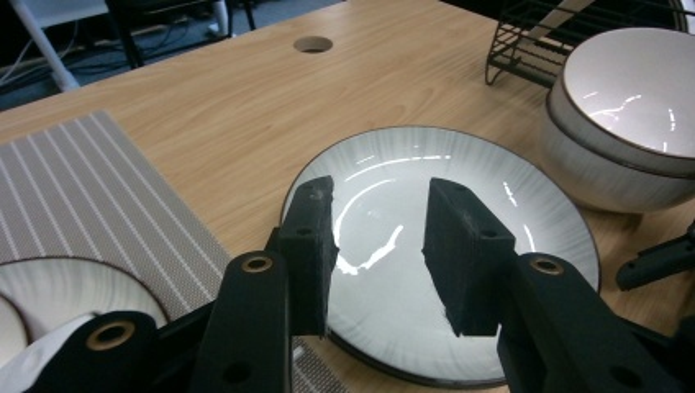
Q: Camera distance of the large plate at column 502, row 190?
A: Depth: 24.8 centimeters.
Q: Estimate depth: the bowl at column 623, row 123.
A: The camera is 21.0 centimeters from the bowl at column 623, row 123.
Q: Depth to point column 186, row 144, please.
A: I'd estimate 30.9 centimeters.
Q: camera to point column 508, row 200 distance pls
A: That's 24.4 centimeters.
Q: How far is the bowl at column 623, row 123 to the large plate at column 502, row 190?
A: I get 7.8 centimeters.
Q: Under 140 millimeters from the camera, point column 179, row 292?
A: No
